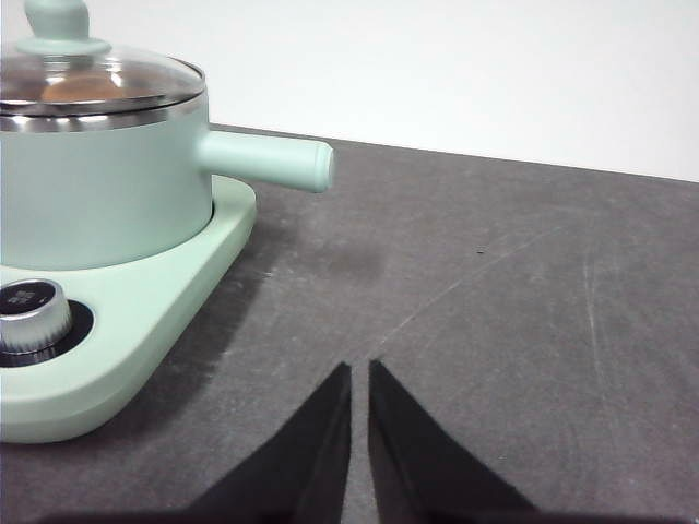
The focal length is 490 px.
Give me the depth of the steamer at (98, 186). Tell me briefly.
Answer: About 10 in from the camera.
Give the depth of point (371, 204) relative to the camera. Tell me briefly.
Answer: 21 in, roughly.
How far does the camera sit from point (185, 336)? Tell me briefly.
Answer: 13 in or so.
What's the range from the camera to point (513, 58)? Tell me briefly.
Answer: Maybe 25 in.
